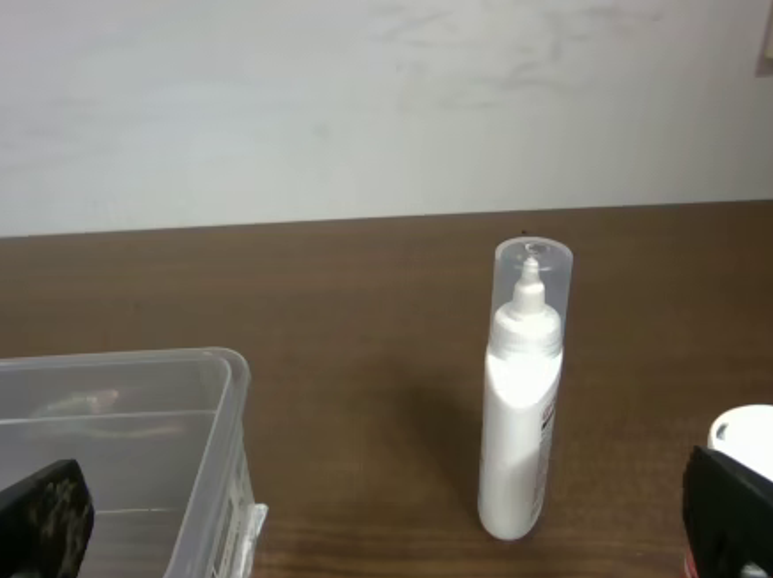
The white spray bottle at pixel (526, 403) is positioned to the gripper's right.
In the gripper's forward direction, the gap from the tips to the white spray bottle at pixel (526, 403) measures 11.2 cm.
